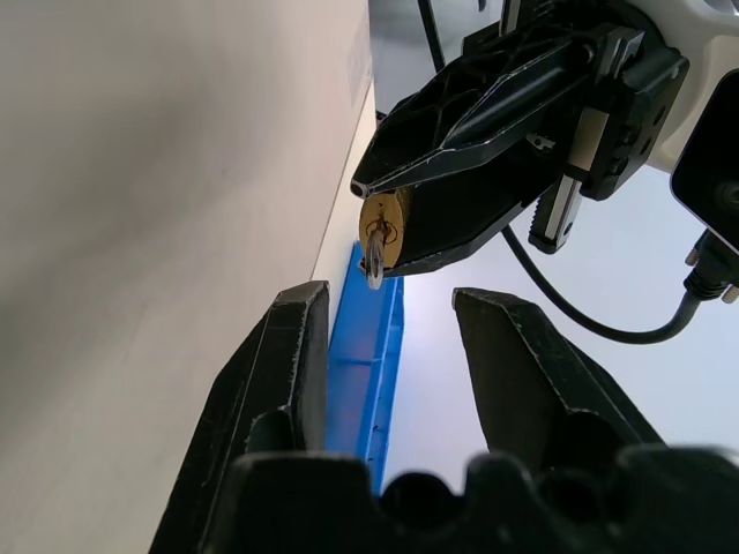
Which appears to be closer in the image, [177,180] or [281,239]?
[177,180]

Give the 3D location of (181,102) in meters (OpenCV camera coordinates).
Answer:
(-0.061, -0.057, 0.148)

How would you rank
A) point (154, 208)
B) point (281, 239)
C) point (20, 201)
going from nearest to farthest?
point (20, 201), point (154, 208), point (281, 239)

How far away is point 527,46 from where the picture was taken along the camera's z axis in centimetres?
10.7

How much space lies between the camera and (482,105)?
0.096 m

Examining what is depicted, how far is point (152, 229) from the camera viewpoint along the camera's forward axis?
0.472 feet

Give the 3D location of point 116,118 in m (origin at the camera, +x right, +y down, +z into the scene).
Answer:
(-0.066, -0.042, 0.117)

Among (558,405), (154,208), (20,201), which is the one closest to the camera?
(558,405)

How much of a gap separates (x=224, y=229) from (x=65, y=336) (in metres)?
0.089

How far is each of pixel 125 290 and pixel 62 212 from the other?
36mm

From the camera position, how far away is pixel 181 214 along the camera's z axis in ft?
0.520

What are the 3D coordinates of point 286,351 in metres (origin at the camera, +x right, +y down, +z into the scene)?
(-0.012, 0.012, 0.071)

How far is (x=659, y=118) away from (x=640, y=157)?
0.011 metres

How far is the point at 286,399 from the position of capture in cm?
6.3

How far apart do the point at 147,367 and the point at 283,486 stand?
12.0cm

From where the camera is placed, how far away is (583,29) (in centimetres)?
11.2

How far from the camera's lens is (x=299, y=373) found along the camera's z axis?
0.221 ft

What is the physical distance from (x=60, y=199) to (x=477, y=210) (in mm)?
107

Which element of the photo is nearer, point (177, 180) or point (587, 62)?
point (587, 62)

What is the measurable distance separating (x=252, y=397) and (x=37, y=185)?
75 millimetres

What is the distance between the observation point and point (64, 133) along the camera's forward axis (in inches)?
4.02

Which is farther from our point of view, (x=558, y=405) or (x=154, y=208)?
(x=154, y=208)

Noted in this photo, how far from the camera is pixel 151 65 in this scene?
0.425 ft
